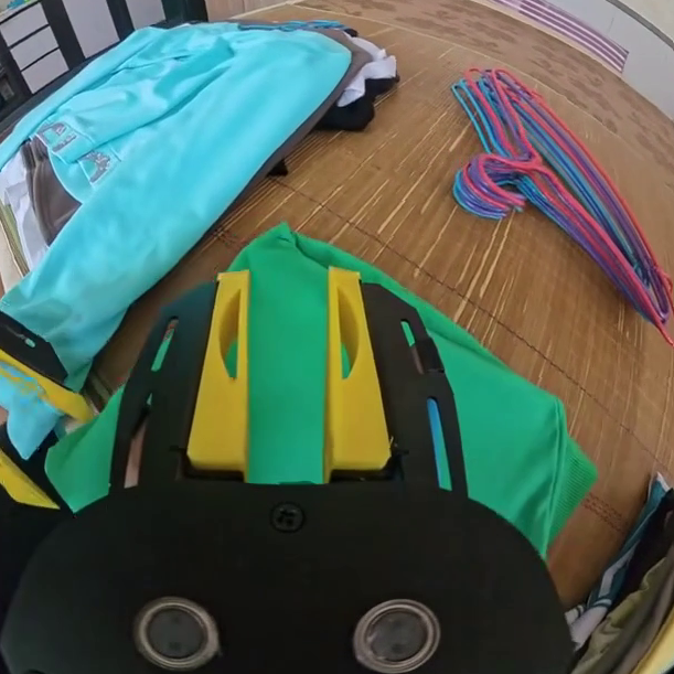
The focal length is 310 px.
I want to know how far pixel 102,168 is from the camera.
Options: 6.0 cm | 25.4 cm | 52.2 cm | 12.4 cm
25.4 cm
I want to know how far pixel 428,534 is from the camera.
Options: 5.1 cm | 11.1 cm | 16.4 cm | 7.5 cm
5.1 cm
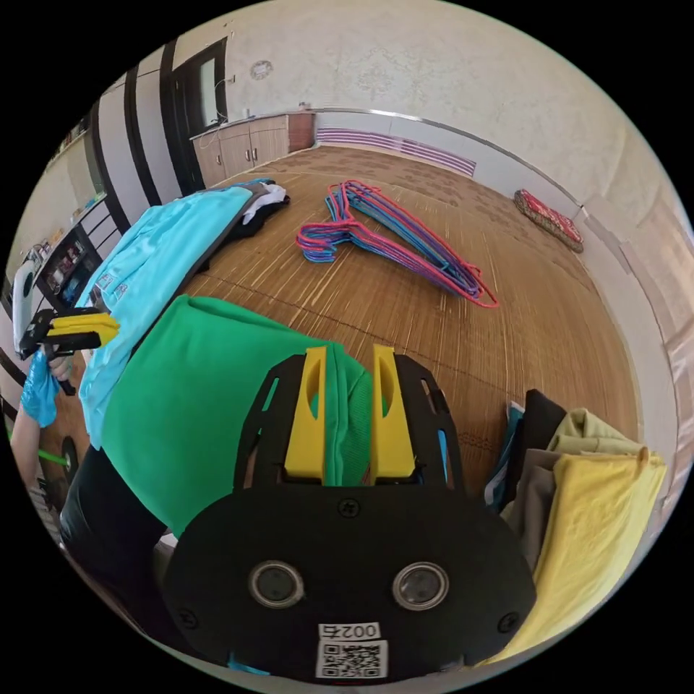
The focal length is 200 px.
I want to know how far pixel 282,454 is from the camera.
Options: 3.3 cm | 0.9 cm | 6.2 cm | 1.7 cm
6.2 cm
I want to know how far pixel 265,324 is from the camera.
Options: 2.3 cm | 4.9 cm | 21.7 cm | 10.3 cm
21.7 cm
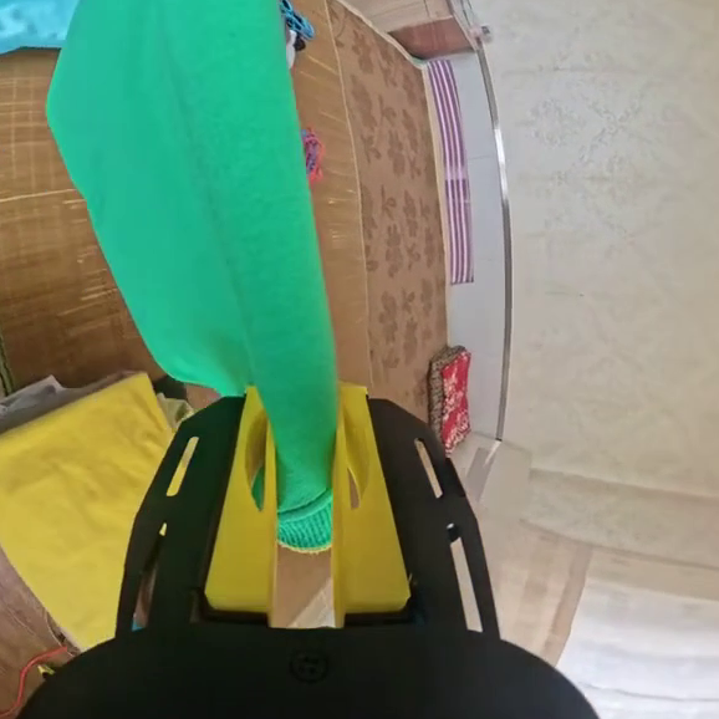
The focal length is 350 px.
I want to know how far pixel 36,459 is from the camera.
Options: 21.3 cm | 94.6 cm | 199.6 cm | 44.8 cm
21.3 cm
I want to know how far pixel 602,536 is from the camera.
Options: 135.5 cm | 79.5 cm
135.5 cm
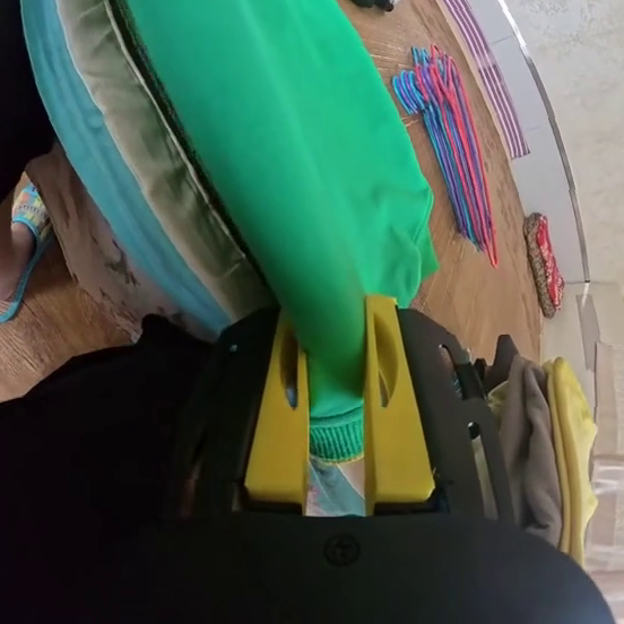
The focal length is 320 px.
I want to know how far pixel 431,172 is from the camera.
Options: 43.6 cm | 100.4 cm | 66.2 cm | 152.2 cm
43.6 cm
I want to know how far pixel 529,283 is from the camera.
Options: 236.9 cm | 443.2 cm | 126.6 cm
126.6 cm
